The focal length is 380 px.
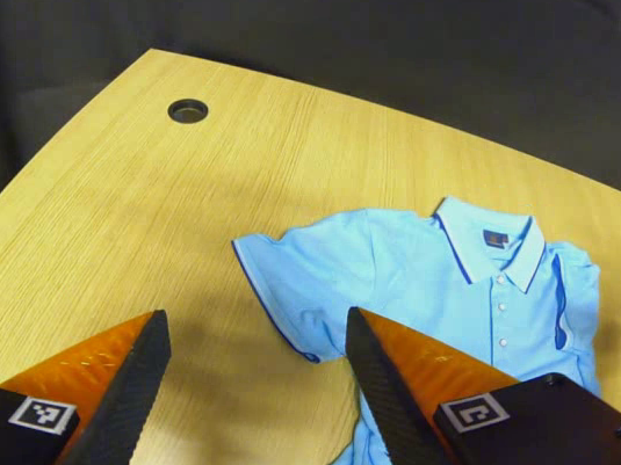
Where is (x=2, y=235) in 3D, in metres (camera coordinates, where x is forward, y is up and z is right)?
(0.282, -0.020, -0.305)

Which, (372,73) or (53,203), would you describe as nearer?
(53,203)

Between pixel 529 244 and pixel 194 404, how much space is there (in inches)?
16.65

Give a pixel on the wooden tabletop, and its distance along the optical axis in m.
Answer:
[120, 231], 0.327 m

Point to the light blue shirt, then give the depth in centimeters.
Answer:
[443, 288], 36.5 centimeters

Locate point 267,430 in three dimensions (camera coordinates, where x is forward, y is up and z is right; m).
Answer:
(0.261, -0.185, -0.027)

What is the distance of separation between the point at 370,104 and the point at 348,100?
1.46 inches

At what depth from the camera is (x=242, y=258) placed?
0.336 m

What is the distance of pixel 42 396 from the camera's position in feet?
0.250

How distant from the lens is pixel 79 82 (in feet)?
1.608

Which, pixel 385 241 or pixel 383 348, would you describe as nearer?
pixel 383 348

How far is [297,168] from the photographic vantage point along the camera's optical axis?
16.68 inches

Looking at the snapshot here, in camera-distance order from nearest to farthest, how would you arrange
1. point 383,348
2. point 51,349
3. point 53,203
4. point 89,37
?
point 383,348 < point 51,349 < point 53,203 < point 89,37

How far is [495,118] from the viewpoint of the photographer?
1.745ft

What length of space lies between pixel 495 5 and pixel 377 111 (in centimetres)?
25.3

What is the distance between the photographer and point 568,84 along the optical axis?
0.425 meters

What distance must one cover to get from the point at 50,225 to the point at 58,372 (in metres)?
0.287

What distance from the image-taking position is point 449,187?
46.0 cm

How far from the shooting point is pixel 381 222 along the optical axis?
15.53 inches
